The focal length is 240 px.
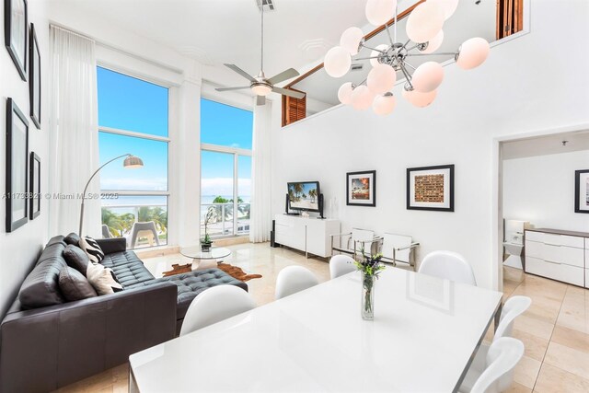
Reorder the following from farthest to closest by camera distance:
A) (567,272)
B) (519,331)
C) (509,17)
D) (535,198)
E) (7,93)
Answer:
(535,198), (567,272), (509,17), (519,331), (7,93)

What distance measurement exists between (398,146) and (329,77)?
8.27ft

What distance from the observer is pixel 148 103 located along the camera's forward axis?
4965mm

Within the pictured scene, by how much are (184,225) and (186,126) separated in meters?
2.09

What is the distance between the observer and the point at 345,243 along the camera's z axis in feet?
15.3

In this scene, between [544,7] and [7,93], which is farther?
[544,7]

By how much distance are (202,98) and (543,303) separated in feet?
22.2

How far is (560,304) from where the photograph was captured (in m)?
2.78

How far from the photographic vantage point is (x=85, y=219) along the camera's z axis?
3.96 m

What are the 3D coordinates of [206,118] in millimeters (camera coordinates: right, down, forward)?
(-2092, -1862, 5746)

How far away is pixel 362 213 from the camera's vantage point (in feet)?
14.3

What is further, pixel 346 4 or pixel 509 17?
pixel 346 4

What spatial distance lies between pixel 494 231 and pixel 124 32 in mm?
6491

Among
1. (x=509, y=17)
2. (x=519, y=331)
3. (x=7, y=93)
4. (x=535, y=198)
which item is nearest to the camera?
(x=7, y=93)

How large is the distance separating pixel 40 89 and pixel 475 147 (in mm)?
5123

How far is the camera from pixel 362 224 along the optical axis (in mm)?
4355

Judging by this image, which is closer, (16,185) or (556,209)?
(16,185)

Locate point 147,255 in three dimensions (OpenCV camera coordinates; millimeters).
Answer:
(-2884, 1157, 4742)

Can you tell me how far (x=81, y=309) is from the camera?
151cm

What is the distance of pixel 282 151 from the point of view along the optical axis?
625 centimetres

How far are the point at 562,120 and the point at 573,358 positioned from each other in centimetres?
218

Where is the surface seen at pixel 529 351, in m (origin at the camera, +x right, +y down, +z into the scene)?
(1.96, 1.29, 2.01)

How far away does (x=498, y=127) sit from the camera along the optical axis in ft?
9.32
